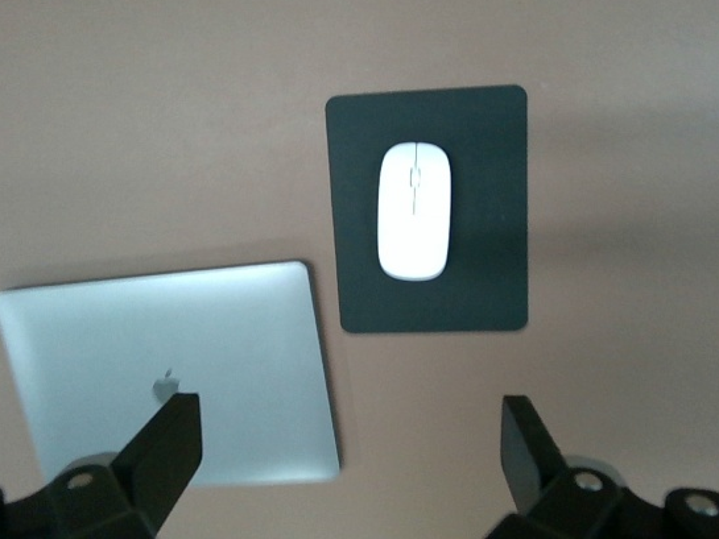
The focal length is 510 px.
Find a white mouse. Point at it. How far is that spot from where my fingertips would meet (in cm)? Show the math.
Where the fingertips would meet: pixel (350, 421), depth ≈ 16.4 cm
White mouse: pixel (414, 179), depth ≈ 40.3 cm
Ahead = object depth - fingertip depth = 40.3 - 16.4 = 23.9 cm
Right of the fingertips ≈ 3.6 cm
Down from the fingertips ≈ -10.0 cm
Total distance = √(ahead² + right² + down²) = √(23.9² + 3.6² + (-10.0)²) = 26.2 cm
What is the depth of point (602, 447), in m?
0.457
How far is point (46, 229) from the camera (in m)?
0.461
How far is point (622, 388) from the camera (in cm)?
44.5
